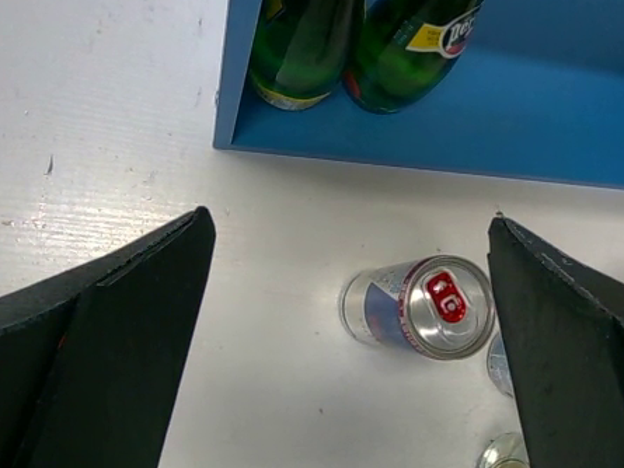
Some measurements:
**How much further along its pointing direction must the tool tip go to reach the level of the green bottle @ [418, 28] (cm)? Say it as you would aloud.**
Eighteen centimetres.

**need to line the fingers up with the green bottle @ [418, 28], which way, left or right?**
Right.

